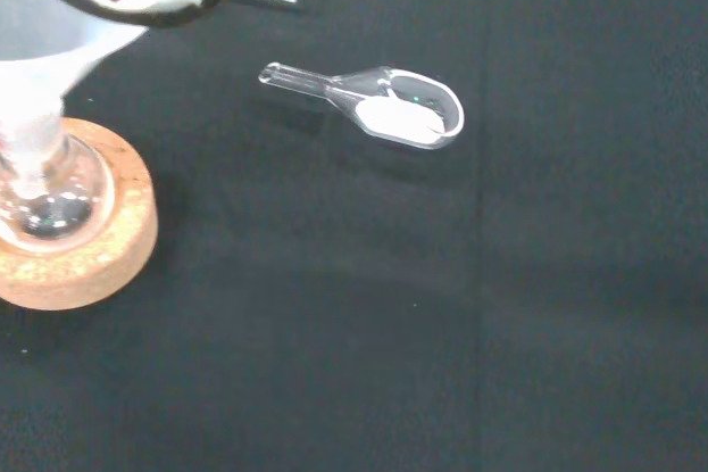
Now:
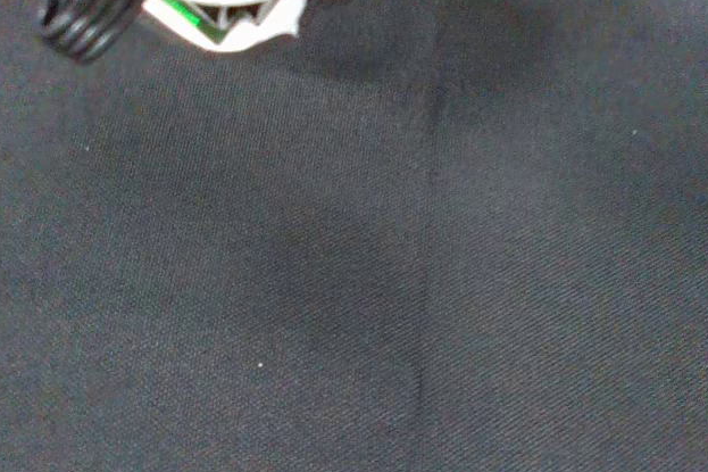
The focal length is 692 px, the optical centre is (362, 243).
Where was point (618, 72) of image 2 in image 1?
[556, 189]
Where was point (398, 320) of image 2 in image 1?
[466, 292]
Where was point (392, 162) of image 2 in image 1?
[459, 225]
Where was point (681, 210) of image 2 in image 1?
[584, 251]
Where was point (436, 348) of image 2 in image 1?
[483, 304]
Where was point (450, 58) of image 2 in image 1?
[482, 180]
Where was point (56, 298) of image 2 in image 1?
[328, 277]
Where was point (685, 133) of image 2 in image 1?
[586, 217]
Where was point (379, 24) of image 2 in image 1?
[449, 164]
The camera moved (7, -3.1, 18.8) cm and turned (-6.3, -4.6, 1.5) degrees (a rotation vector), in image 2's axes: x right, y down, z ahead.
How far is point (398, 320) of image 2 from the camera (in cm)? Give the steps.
Match in image 1: (466, 292)
Lens distortion: small
Corrected for the turn = (466, 292) rotated by (6.3, 4.6, -1.5) degrees = (524, 212)
Disparity in x = 524 - 398 = 126 px
Pixels from centre = 524 - 362 = 162 px
Depth = (focal length * move right - pixels from centre * move ahead) / disparity = (692 * 7 - 162 * 18.8) / 126 = (4844 - 3045.6) / 126 = 1798.4 / 126 = 14.3 cm
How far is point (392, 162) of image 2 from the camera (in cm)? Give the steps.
Match in image 1: (459, 225)
Lens distortion: small
Corrected for the turn = (459, 225) rotated by (6.3, 4.6, -1.5) degrees = (516, 144)
Disparity in x = 516 - 392 = 124 px
Pixels from centre = 516 - 362 = 154 px
Depth = (focal length * move right - pixels from centre * move ahead) / disparity = (692 * 7 - 154 * 18.8) / 124 = (4844 - 2895.2) / 124 = 1948.8 / 124 = 15.7 cm
